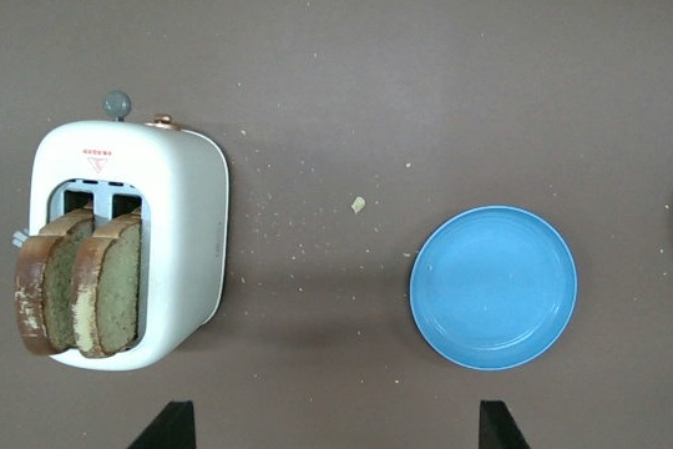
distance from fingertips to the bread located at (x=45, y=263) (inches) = 11.7
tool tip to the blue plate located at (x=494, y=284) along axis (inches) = 16.4
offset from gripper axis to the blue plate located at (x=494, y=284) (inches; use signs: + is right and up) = +6.3, -1.7
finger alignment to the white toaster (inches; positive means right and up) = -6.6, +3.6
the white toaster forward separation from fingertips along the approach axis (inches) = 9.9
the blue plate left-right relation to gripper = right
